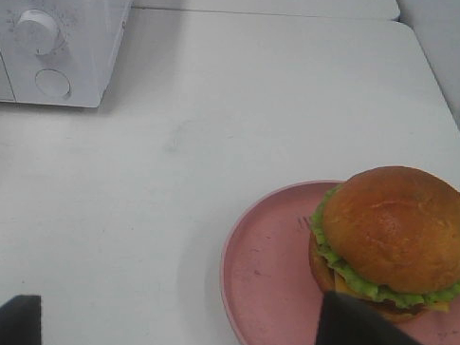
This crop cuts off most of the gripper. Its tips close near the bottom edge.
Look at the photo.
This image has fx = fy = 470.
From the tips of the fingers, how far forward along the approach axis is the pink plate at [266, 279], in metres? 0.239 m in the pointing direction.
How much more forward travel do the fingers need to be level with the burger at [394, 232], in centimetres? Estimated 16.9 cm.
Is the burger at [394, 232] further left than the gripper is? No
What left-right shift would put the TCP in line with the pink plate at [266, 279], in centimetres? 7.6 cm right, more or less.
